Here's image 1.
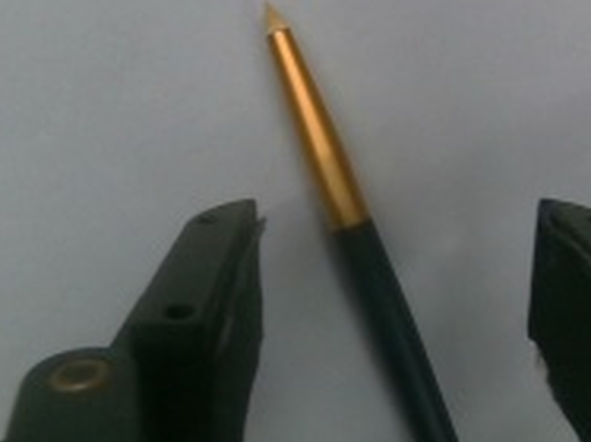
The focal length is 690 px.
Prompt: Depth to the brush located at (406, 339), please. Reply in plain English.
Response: The depth is 0.122 m.

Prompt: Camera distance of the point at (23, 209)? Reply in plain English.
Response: That's 0.118 m.

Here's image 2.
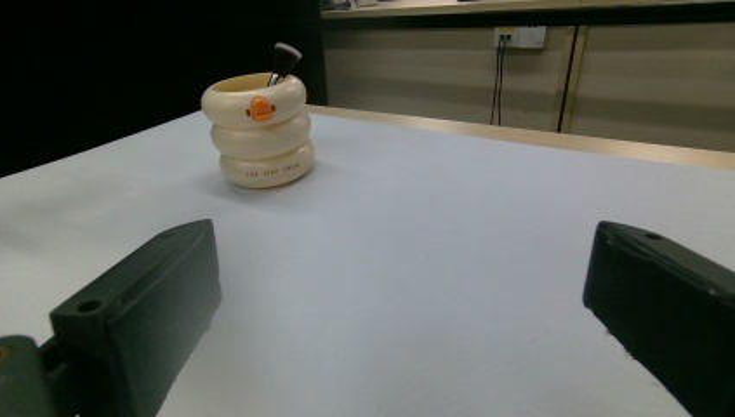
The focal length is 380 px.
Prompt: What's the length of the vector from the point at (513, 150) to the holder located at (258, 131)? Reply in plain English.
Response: It's about 0.269 m.

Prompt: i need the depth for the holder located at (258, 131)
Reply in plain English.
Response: 0.351 m from the camera.

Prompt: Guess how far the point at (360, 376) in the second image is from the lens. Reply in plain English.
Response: Looks like 0.194 m.

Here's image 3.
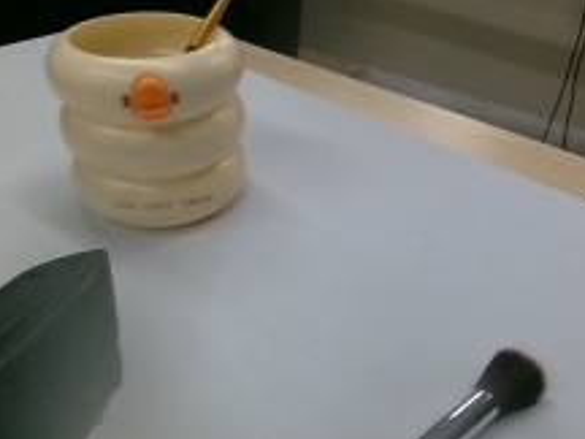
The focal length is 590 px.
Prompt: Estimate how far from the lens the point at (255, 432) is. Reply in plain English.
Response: Looks like 0.233 m.

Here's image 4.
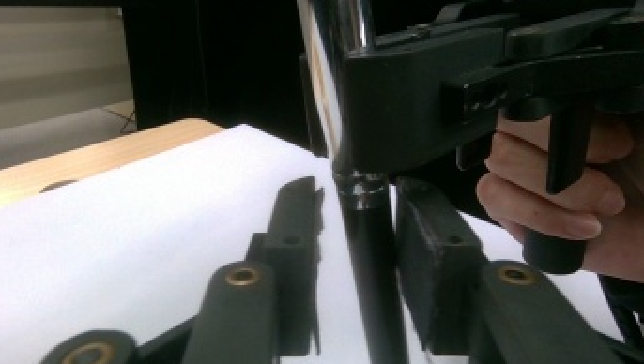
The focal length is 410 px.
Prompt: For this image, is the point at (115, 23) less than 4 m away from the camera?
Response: Yep

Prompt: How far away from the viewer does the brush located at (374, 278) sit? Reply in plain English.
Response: I'd say 0.090 m.

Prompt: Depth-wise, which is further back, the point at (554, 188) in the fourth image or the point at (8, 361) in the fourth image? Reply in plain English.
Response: My answer is the point at (8, 361) in the fourth image.

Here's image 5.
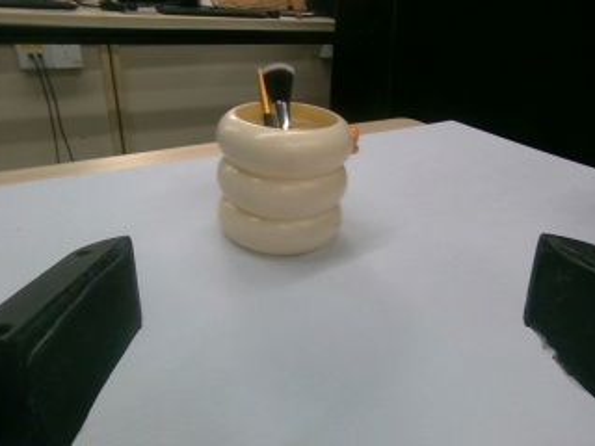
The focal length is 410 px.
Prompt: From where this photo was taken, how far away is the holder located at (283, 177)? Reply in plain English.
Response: About 0.276 m.

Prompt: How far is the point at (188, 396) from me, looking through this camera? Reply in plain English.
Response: Around 0.200 m.

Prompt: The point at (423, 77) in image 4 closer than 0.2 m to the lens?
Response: Yep

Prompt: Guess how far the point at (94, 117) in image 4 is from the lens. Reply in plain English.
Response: I'd say 1.791 m.

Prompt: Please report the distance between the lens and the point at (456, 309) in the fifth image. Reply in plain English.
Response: Maybe 0.275 m.

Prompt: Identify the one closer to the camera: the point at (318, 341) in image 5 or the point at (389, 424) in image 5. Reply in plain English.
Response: That would be the point at (389, 424) in image 5.

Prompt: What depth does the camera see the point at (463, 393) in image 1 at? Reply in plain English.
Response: It's roughly 0.126 m from the lens.

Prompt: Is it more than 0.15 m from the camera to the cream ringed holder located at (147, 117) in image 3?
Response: Yep

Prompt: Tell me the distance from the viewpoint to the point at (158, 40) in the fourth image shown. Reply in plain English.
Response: Maybe 1.272 m.

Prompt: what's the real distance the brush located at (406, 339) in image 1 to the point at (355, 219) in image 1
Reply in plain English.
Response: Close to 0.024 m.

